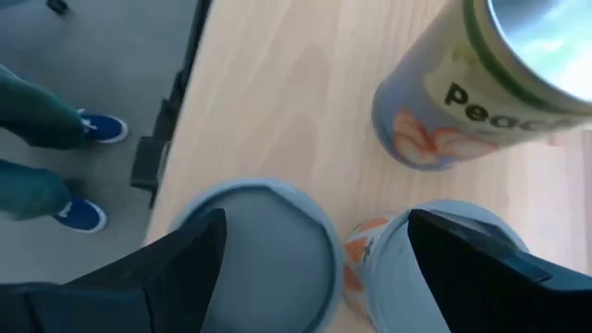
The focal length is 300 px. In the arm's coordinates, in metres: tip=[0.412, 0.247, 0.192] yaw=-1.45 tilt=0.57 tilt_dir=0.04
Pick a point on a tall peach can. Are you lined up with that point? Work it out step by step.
Tall peach can: at (481, 88)
Going straight down, the gripper lands at: (308, 222)
Offset right in the picture ≈ 0.049 m
Offset up in the picture ≈ 0.041 m
Picture right, in the arm's axes = (cos(yaw), sin(yaw)) = (cos(-1.45), sin(-1.45)) = (0.121, -0.993)
Picture up, in the arm's axes = (-sin(yaw), cos(yaw)) = (0.993, 0.121)
Move = offset right × picture right + offset up × picture up = 0.049 × (0.121, -0.993) + 0.041 × (0.993, 0.121) = (0.047, -0.044) m
Goal = tip + move = (0.412, 0.247) + (0.047, -0.044) = (0.459, 0.203) m
Length of the move = √(0.047² + (-0.044)²) = 0.064 m
Lined up (within 0.02 m)? 0.064 ≥ 0.02, so no
